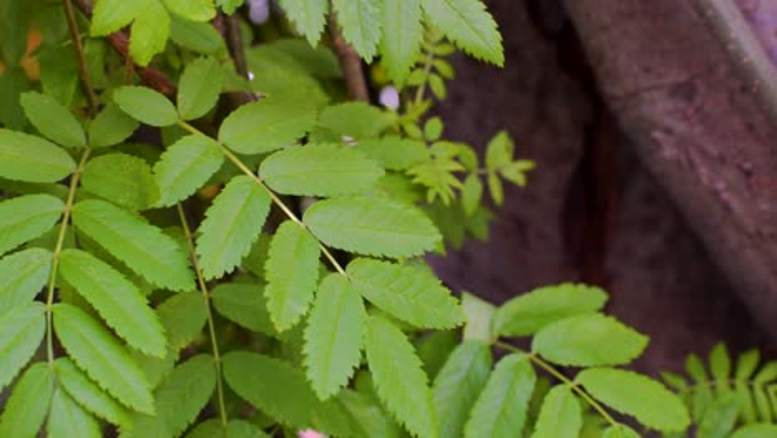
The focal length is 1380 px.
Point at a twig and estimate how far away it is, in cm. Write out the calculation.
Pixel: (349, 63)
Endpoints: (331, 19), (364, 100)
Apparent size = sqrt((364 - 331)^2 + (100 - 19)^2) = 87 px
Actual size ≈ 3.7 cm
Distance = focal length * actual size / apparent size = 1380 * 3.7 / 87 = 58.7 cm
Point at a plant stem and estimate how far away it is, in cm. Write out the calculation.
Pixel: (210, 316)
Endpoints: (180, 203), (226, 427)
Apparent size = sqrt((226 - 180)^2 + (427 - 203)^2) = 229 px
Actual size ≈ 7.4 cm
Distance = focal length * actual size / apparent size = 1380 * 7.4 / 229 = 44.6 cm
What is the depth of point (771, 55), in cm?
52.9
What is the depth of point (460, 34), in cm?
40.5
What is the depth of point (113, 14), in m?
0.408
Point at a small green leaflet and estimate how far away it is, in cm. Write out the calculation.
Pixel: (372, 226)
Endpoints: (304, 216), (440, 238)
Apparent size = sqrt((440 - 304)^2 + (238 - 216)^2) = 138 px
Actual size ≈ 4.2 cm
Distance = focal length * actual size / apparent size = 1380 * 4.2 / 138 = 42.0 cm
